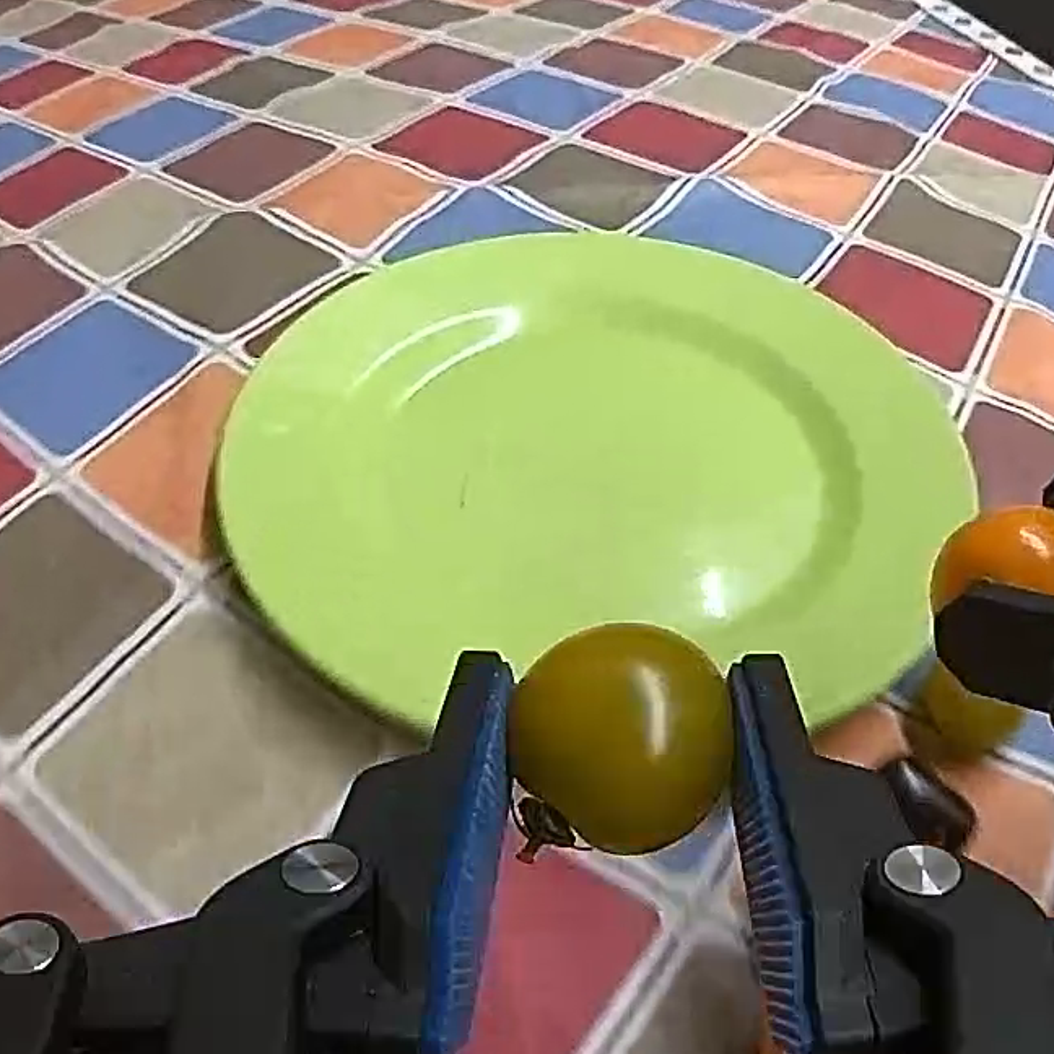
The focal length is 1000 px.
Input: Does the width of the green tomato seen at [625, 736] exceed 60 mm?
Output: no
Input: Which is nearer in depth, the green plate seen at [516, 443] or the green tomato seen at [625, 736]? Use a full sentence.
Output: Of the green plate seen at [516, 443] and the green tomato seen at [625, 736], the one in front from the camera's view is the green tomato.
